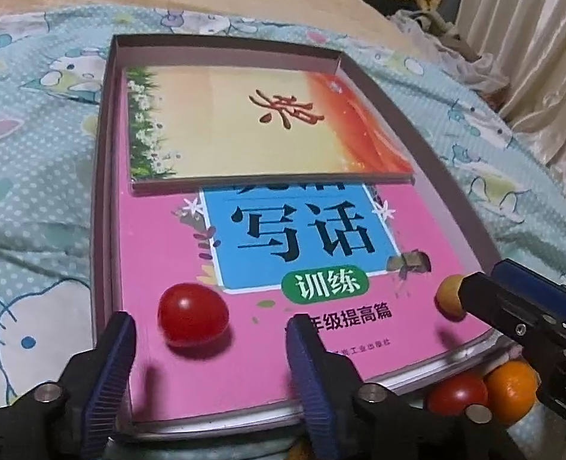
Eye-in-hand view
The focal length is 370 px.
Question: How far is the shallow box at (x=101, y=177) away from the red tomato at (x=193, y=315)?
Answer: Somewhere around 9.6 cm.

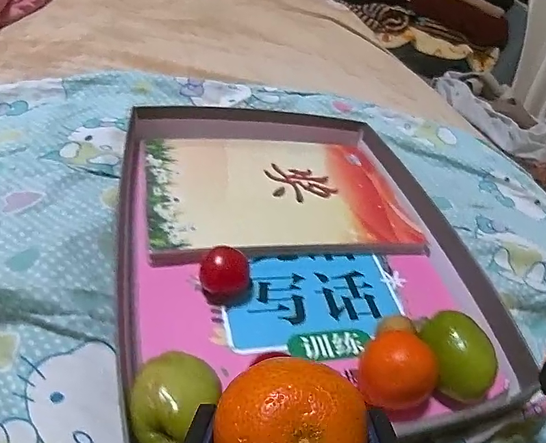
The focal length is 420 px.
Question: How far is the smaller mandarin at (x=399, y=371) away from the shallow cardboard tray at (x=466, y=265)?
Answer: Somewhere around 12.9 cm.

